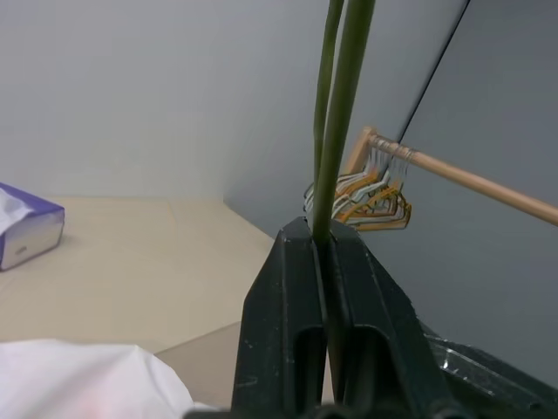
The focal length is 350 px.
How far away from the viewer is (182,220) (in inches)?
28.50

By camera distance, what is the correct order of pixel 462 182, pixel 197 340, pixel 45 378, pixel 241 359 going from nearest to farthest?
pixel 241 359 → pixel 45 378 → pixel 197 340 → pixel 462 182

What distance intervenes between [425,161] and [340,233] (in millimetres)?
664

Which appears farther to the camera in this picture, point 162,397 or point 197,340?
point 197,340

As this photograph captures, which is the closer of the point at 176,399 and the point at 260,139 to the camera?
the point at 176,399

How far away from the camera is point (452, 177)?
2.161 feet

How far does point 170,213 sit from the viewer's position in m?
0.731

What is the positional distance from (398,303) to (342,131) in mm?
34

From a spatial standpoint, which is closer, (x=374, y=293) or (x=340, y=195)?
(x=374, y=293)

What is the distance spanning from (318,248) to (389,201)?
2.278 feet

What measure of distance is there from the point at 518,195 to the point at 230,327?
53.7 cm

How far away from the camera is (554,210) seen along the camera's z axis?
0.563 metres

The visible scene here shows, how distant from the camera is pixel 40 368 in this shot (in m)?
0.270

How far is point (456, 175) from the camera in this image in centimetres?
65.2

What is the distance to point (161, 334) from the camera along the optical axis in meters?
0.395

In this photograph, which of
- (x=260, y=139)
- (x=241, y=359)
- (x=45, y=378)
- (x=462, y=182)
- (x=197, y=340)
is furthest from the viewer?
(x=260, y=139)

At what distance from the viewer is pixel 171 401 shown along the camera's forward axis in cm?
30.7

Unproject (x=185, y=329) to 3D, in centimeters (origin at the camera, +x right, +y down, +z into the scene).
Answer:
(-11.4, 14.6, 41.9)

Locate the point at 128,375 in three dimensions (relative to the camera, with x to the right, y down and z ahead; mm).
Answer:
(-138, 153, 315)

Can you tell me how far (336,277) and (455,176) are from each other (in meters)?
0.677

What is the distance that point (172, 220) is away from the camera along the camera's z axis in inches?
27.64

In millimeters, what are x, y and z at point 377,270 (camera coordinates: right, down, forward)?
(20, 12, 70)

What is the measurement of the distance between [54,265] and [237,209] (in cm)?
55.9
